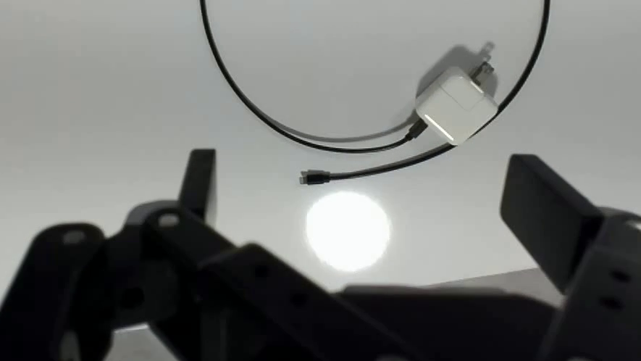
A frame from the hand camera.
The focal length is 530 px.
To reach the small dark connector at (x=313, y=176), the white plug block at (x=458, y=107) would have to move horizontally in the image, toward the left.
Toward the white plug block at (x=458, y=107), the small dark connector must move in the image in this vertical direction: up.
